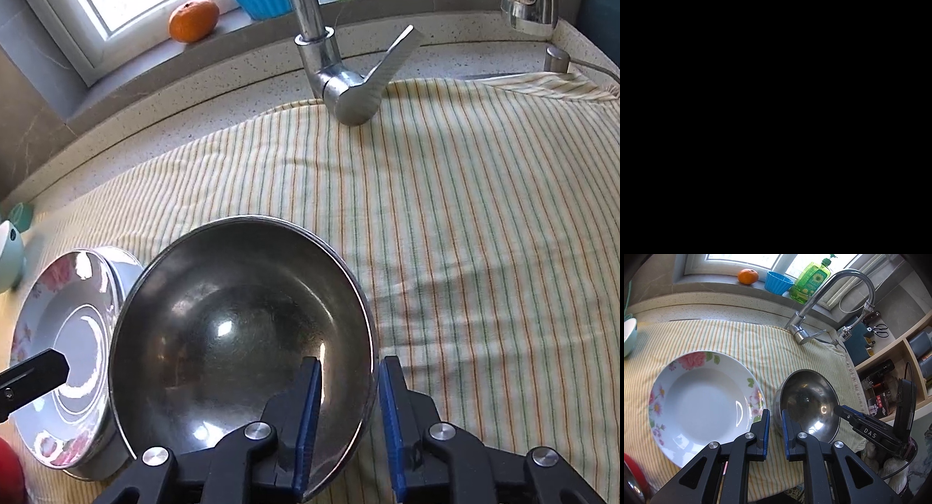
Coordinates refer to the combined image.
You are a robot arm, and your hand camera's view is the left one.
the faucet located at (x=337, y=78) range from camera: 26 cm
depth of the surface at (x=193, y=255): 18 cm
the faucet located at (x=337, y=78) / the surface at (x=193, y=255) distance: 19 cm
